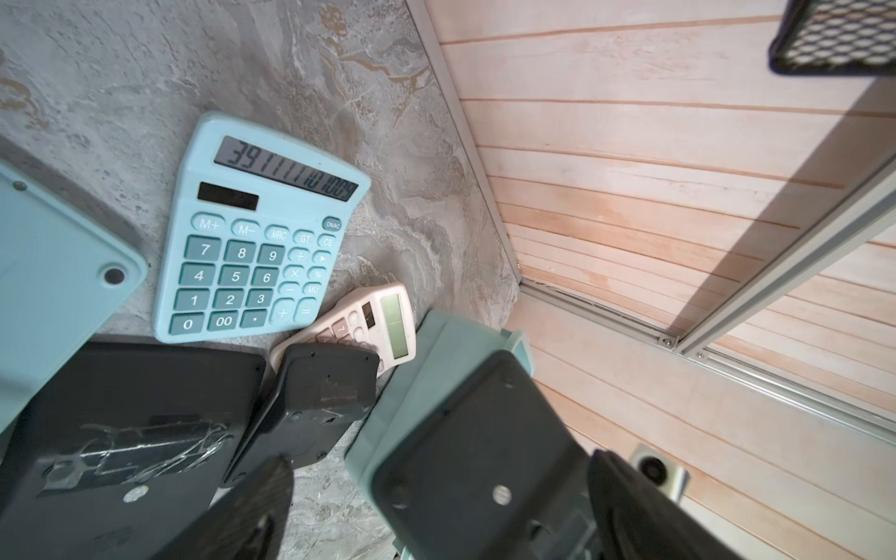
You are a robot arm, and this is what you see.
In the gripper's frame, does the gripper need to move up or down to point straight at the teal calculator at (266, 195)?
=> up
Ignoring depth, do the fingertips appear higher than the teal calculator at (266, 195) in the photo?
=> no
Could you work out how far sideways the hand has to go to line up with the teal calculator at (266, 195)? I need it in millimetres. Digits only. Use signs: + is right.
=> -114
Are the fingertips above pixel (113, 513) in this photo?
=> yes
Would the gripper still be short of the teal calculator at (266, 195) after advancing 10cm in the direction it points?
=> yes
